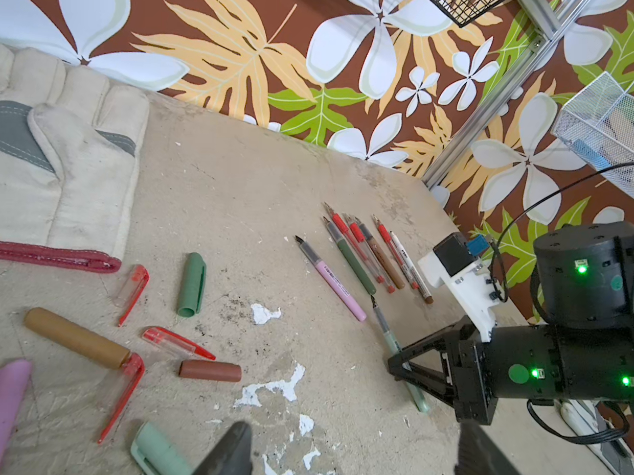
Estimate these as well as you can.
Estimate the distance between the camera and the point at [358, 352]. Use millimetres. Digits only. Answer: 349
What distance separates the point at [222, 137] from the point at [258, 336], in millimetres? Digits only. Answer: 287
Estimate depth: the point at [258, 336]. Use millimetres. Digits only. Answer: 306
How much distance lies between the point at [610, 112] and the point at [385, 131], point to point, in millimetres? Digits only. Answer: 421
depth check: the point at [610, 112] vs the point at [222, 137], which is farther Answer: point at [610, 112]
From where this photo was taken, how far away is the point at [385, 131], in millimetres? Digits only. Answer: 730
